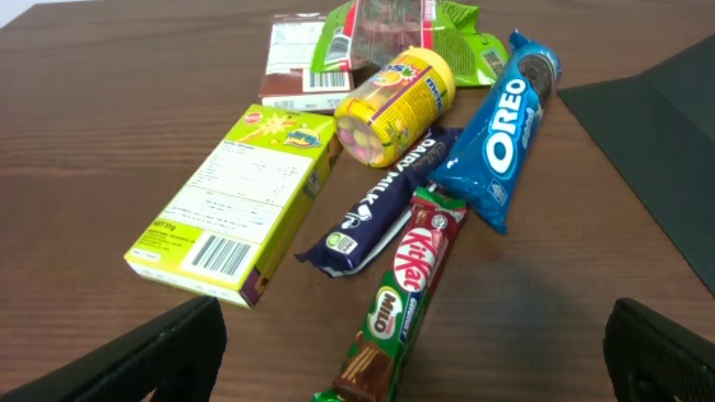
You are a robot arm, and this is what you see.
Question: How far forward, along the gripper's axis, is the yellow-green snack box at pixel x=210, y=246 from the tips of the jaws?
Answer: Estimated 12.5 centimetres.

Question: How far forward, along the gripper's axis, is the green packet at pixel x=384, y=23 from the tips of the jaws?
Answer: Estimated 34.7 centimetres.

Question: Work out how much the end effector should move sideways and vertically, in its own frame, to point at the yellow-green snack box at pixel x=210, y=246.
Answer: Move 11.6 centimetres to the left and 7.1 centimetres down.

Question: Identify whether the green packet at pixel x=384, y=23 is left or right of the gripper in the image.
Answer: Left, judging by the image.

